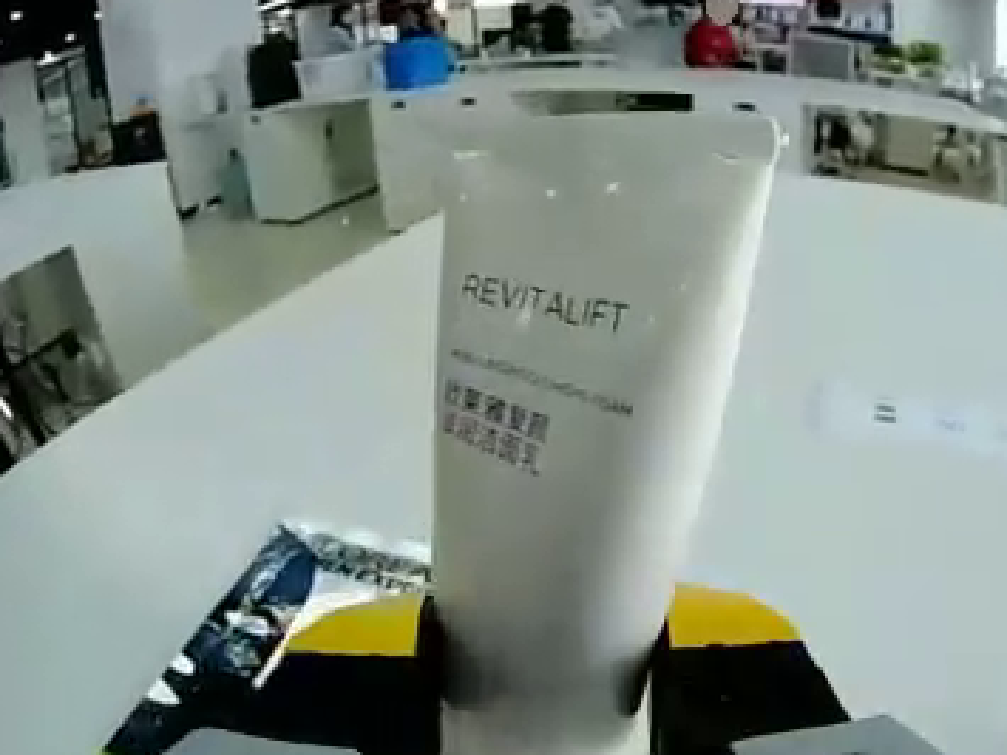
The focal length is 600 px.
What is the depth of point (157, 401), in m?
0.359
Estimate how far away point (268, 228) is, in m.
3.414
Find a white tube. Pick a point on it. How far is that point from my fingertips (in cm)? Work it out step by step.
Where the fingertips would meet: at (593, 576), depth ≈ 12.8 cm
White tube: at (599, 231), depth ≈ 7.3 cm
Forward = object depth - fingertip depth = 7.3 - 12.8 = -5.5 cm
Right of the fingertips ≈ -0.4 cm
Down from the fingertips ≈ -6.8 cm
Total distance = √(forward² + right² + down²) = √((-5.5)² + (-0.4)² + (-6.8)²) = 8.8 cm
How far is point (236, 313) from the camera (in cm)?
228.5
